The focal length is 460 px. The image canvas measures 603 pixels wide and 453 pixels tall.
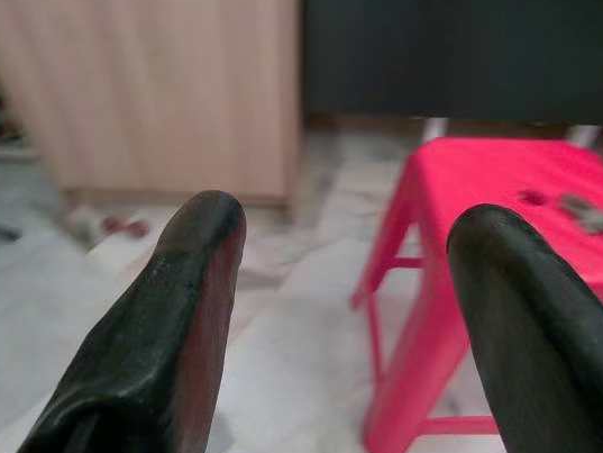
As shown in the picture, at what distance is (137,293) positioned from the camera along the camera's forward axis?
67 millimetres

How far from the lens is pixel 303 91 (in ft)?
3.543

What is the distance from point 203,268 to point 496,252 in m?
0.053

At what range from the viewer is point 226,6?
78.6 centimetres

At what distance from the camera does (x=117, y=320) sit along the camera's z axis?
0.063m

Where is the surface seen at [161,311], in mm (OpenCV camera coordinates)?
(-19, 12, 63)

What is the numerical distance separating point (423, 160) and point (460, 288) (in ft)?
1.868

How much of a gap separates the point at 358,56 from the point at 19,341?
929mm

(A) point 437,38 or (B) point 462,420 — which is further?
(A) point 437,38

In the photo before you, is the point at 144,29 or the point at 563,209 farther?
the point at 144,29

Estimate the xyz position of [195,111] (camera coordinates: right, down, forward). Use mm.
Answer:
(-220, -240, 944)

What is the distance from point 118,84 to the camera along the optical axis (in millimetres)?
909

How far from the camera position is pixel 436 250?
1.747ft

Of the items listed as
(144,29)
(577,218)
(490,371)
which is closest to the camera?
(490,371)

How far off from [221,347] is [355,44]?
100.0 cm

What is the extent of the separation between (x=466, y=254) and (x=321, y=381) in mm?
837

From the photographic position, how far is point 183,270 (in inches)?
2.76

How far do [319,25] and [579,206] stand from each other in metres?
0.652

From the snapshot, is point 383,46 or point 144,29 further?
point 383,46

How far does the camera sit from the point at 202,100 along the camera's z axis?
0.924m

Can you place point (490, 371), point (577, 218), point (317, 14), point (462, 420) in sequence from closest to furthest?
1. point (490, 371)
2. point (577, 218)
3. point (462, 420)
4. point (317, 14)

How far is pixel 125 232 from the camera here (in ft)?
3.729

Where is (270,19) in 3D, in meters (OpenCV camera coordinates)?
(-0.056, -0.371, 0.799)
